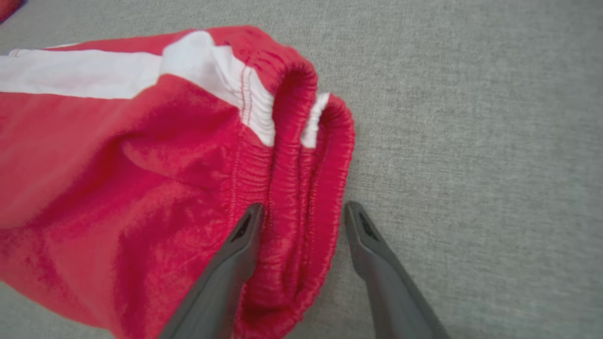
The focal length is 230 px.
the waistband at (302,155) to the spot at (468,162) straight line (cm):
6.7
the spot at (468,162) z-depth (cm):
9.2
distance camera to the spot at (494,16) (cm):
10.6
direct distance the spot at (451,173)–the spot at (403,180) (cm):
1.9
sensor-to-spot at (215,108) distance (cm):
9.8
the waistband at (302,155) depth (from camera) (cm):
9.9
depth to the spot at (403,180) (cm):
9.5
